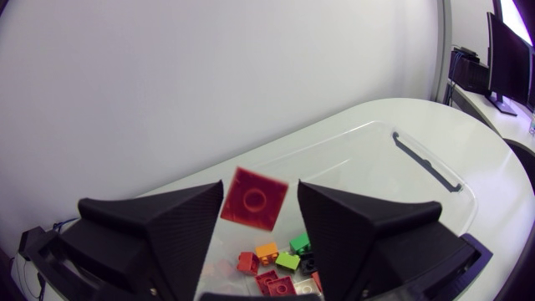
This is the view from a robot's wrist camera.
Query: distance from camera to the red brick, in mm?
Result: The depth of the red brick is 99 millimeters.
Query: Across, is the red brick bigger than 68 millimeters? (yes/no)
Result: No.
